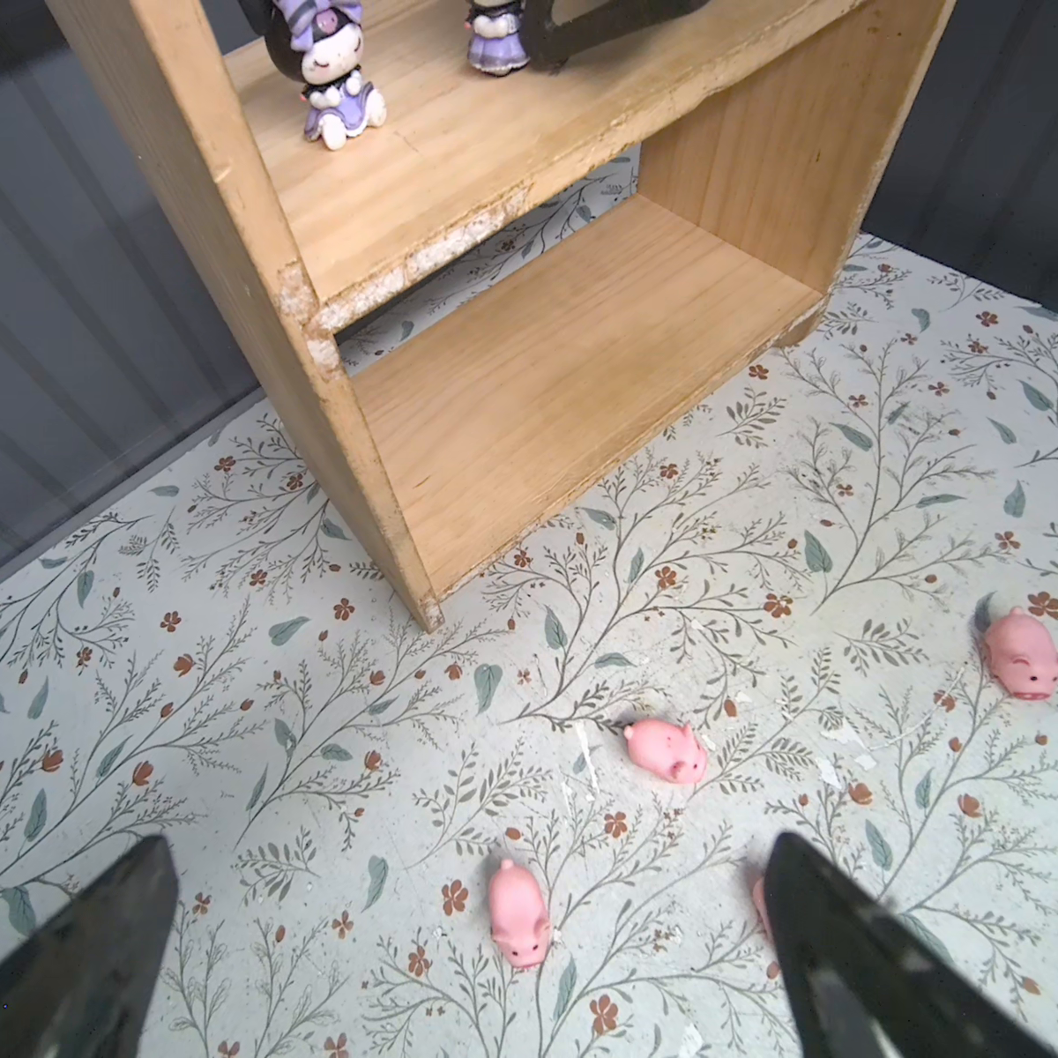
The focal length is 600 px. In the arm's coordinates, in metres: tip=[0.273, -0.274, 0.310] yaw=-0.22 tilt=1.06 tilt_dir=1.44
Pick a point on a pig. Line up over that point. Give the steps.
Pig: pixel (517, 911)
Going straight down, the gripper lands at: (544, 931)
Error right in the picture: about -0.013 m
Error up in the picture: about 0.008 m
Picture right, in the arm's axes = (cos(yaw), sin(yaw)) = (cos(-0.22), sin(-0.22)) = (0.976, -0.218)
Picture up, in the arm's axes = (-sin(yaw), cos(yaw)) = (0.218, 0.976)
Move = error right * picture right + error up * picture up = -0.013 * (0.976, -0.218) + 0.008 * (0.218, 0.976) = (-0.011, 0.011) m
Target = tip + move = (0.273, -0.274) + (-0.011, 0.011) = (0.262, -0.263) m
Length of the move = sqrt((-0.011)^2 + 0.011^2) = 0.016 m
Lined up before moving (within 0.02 m)? 0.016 < 0.02, so yes
